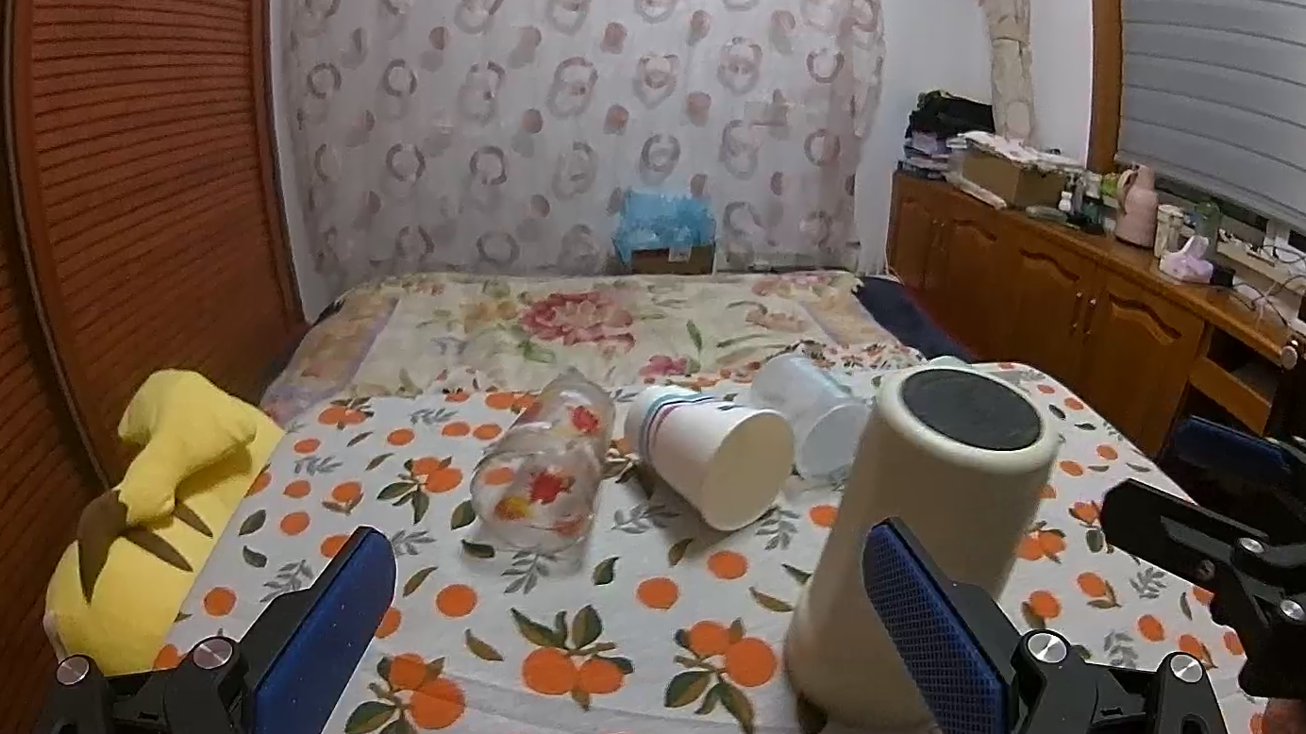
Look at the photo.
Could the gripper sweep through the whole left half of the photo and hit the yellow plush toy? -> yes
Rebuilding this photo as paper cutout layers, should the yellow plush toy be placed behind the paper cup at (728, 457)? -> yes
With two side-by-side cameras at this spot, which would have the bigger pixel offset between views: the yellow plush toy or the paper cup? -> the paper cup
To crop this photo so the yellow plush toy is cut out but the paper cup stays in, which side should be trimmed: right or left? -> left
